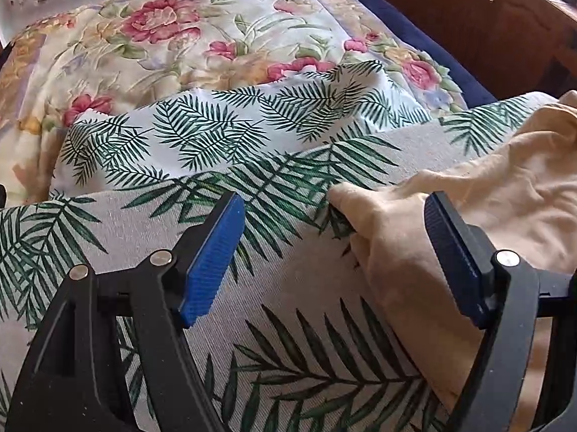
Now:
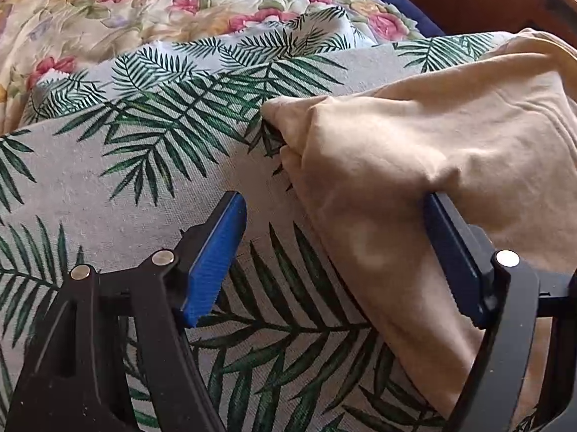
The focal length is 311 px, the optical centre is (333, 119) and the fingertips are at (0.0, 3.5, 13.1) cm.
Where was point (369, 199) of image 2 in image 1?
[427, 280]
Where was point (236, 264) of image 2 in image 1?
[312, 331]
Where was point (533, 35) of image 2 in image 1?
[566, 103]
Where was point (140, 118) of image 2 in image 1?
[212, 199]
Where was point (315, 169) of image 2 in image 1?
[384, 254]
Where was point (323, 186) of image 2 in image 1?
[389, 271]
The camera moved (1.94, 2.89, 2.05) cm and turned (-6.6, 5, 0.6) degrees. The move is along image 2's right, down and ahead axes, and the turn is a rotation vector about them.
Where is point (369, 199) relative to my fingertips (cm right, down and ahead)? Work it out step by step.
In image 1: (427, 280)
Lens distortion: too large to triangulate
Depth by eye ~ 11.5 cm
Right of the camera ~ 1.4 cm
Down from the camera ~ 3.1 cm
From the fingertips = (right, down, depth) - fingertips = (1.4, 3.1, 11.5) - (0.0, 3.5, 13.1) = (1.4, -0.4, -1.6) cm
Between the fingers? yes
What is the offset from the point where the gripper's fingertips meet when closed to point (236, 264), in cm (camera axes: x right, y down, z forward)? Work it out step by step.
In image 1: (312, 331)
Lens distortion: too large to triangulate
Depth by eye ~ 11.1 cm
Right of the camera ~ -3.9 cm
Down from the camera ~ 5.8 cm
From the fingertips = (right, down, depth) - fingertips = (-3.9, 5.8, 11.1) - (0.0, 3.5, 13.1) = (-3.9, 2.3, -2.0) cm
Between the fingers? no
